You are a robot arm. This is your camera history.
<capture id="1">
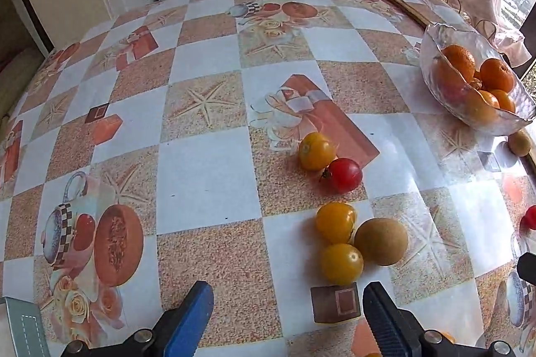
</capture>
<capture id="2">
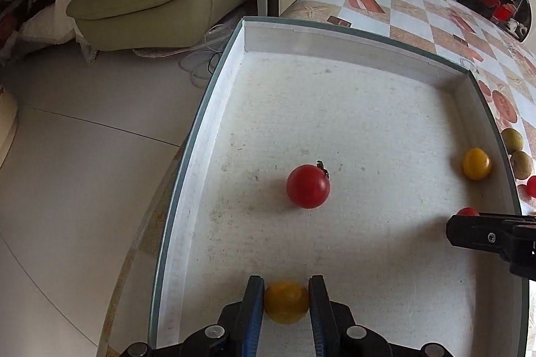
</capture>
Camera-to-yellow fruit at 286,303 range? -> The yellow fruit at 286,303 has a depth from the camera of 4.3 in.
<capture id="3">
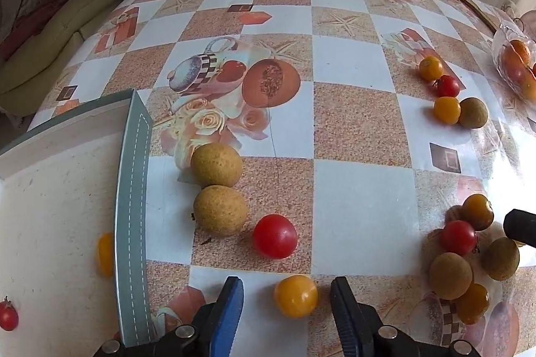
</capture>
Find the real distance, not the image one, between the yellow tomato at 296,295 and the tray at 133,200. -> The tray at 133,200 lies at a distance from the yellow tomato at 296,295 of about 3.8 in.
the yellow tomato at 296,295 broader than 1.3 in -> No
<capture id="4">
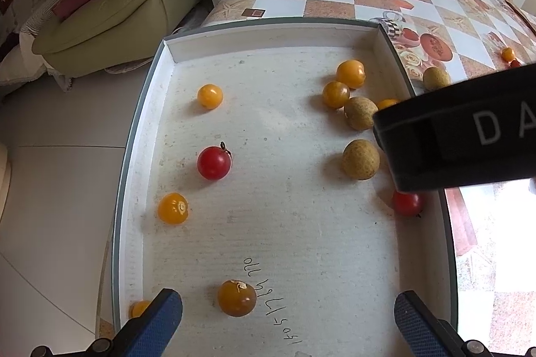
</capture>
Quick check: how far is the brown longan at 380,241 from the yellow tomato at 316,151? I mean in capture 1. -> Straight-line distance, the brown longan at 380,241 to the yellow tomato at 316,151: 2.3 in.
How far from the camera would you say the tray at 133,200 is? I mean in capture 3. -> Relative to the camera, the tray at 133,200 sits at a depth of 4.7 in.
